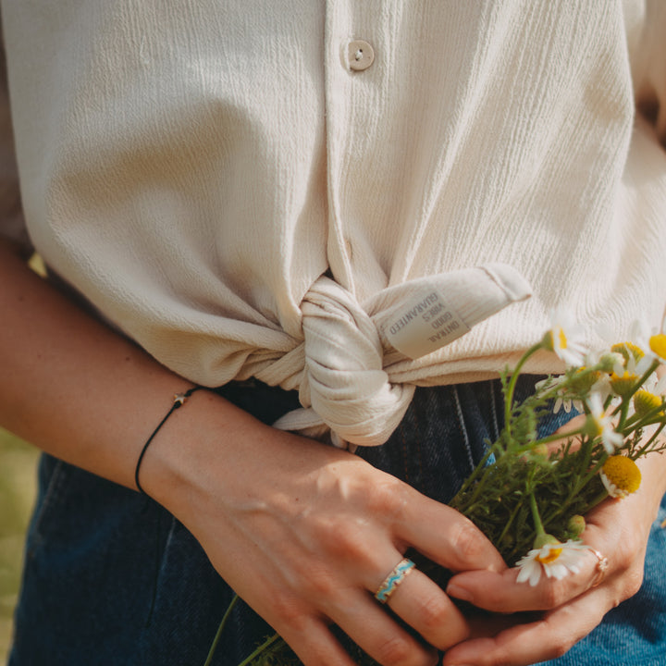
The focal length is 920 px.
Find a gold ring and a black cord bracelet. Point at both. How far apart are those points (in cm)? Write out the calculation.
Gold ring: pixel (394, 580), depth ≈ 40.6 cm
Black cord bracelet: pixel (174, 407), depth ≈ 46.7 cm
Difference across the image ≈ 12.9 cm
Depth difference = 46.7 - 40.6 = 6.1 cm
Total distance = sqrt(difference across the image^2 + depth difference^2) = sqrt(12.9^2 + 6.1^2) = 14.3 cm
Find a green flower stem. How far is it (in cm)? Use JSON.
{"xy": [513, 383], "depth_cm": 36.4}
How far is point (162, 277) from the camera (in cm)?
45.9
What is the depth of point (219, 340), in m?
0.447
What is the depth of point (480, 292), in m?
0.384
